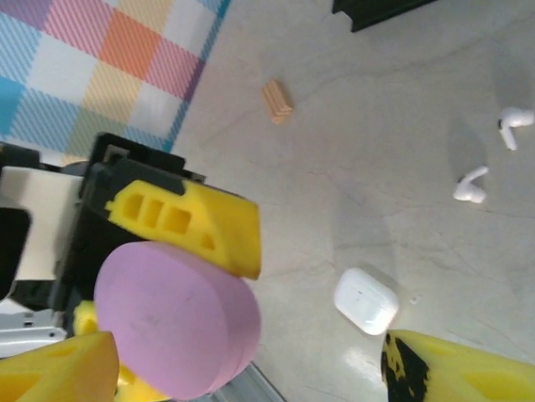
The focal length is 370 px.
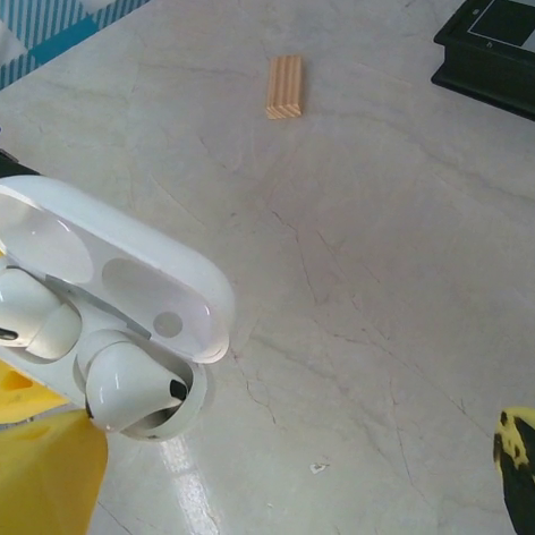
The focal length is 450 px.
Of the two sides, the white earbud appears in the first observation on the right.
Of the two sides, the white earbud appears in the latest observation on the left.
